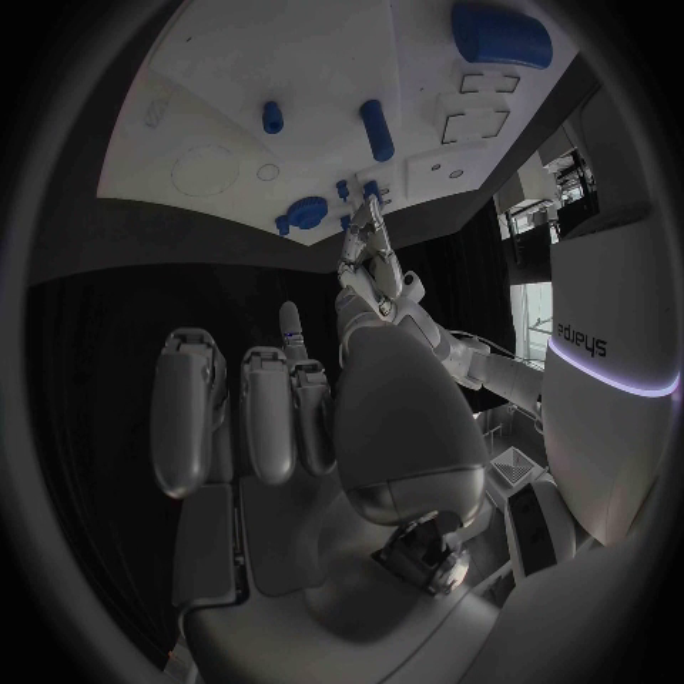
Input: Let me know the depth of the surface at column 460, row 289. Reply in plain English.
Output: 1.327 metres from the camera.
Input: How far off is the surface at column 261, row 146 from whoever took this picture? Reply in plain English.
Output: Roughly 0.124 metres from the viewpoint.
Input: Length of the straight line joining the surface at column 455, row 178 and the surface at column 503, row 250? Reply in plain English.
Output: Best guess: 1.470 metres.
Input: Give the range difference of the surface at column 503, row 250 relative to the surface at column 455, row 178. Reply in plain English.
Output: Estimated 0.875 metres.
